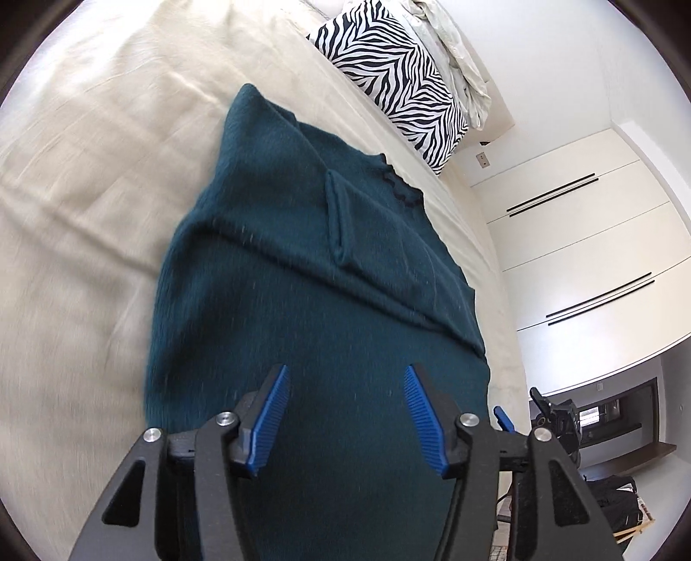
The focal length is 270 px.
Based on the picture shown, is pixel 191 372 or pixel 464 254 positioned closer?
pixel 191 372

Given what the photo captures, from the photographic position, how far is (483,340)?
0.504 meters

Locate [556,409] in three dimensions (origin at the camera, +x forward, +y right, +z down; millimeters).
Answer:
(292, 333, 180)

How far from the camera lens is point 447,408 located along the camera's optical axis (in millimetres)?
82

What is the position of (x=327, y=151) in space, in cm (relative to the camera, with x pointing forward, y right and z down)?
(24.8, -1.9, -15.1)

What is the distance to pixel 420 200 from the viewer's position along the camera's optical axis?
0.394 meters

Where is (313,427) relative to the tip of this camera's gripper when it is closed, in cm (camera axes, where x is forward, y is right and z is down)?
(0.6, -1.8, 3.9)

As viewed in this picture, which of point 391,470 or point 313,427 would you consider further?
point 391,470

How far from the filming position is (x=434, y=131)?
0.684m

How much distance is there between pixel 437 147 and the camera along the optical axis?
0.721 metres

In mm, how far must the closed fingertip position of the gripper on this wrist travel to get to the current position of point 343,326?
57

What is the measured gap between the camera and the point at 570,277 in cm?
141.2

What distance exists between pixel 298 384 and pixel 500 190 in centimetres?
257.4

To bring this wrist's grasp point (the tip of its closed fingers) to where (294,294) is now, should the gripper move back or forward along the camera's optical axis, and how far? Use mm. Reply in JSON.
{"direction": "forward", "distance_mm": 28}

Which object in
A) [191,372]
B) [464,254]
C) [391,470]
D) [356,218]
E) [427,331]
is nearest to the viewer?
[191,372]

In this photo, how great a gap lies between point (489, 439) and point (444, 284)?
1.010 ft

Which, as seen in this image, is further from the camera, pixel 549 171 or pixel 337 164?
pixel 549 171

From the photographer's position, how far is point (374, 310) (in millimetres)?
220

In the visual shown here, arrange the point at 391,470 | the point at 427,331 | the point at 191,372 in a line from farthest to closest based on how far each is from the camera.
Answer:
the point at 427,331, the point at 391,470, the point at 191,372

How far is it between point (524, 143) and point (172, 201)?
8.817 feet

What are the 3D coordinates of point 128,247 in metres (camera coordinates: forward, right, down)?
(0.088, -0.098, -0.022)

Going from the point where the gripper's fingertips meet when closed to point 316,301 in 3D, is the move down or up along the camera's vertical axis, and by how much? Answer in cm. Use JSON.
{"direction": "up", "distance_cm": 3.1}

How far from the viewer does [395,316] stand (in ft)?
0.795

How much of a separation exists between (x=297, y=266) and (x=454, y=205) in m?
0.754

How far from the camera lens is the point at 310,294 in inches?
6.66

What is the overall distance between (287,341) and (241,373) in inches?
1.39

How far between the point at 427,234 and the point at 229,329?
36.3cm
